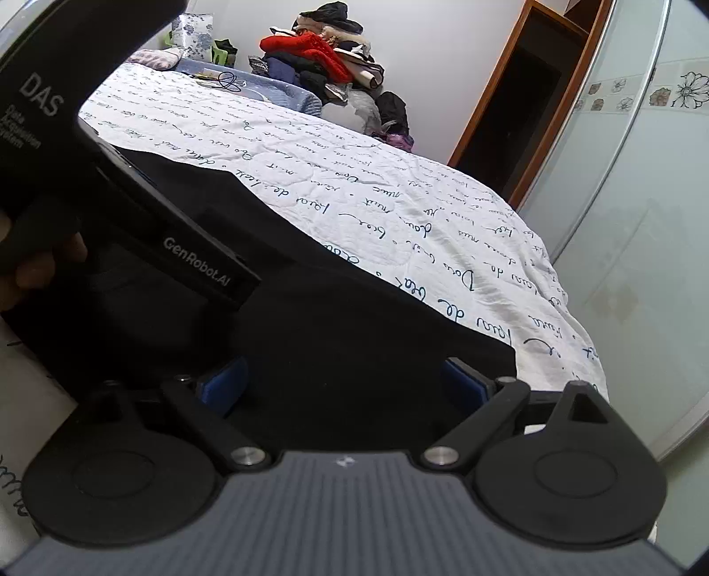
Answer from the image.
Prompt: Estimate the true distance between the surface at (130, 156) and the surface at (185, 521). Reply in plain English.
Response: approx 333 mm

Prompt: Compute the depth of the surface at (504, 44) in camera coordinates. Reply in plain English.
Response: That's 1938 mm.

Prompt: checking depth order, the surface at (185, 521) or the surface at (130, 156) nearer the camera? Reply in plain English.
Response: It looks like the surface at (185, 521) is nearer.

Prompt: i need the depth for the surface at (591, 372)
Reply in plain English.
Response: Its depth is about 242 mm.

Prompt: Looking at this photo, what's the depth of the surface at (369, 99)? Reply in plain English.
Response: About 2189 mm from the camera.

